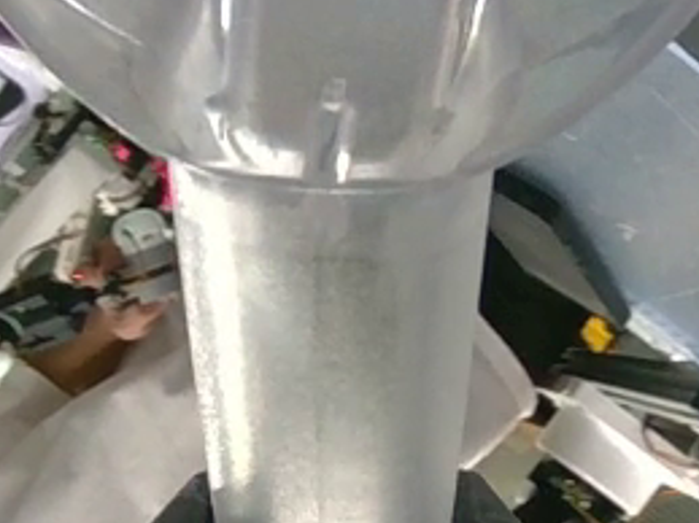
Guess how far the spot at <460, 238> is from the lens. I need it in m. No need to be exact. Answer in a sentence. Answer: Looking through the camera, the spot at <460, 238> is about 0.09m away.
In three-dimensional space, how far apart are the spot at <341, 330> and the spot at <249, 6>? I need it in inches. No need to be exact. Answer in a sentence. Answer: The real-world distance between the spot at <341, 330> and the spot at <249, 6> is approximately 1in.
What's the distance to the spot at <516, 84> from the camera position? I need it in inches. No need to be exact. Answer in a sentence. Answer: Seen from the camera, the spot at <516, 84> lies at a depth of 3in.
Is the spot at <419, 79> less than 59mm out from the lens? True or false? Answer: false
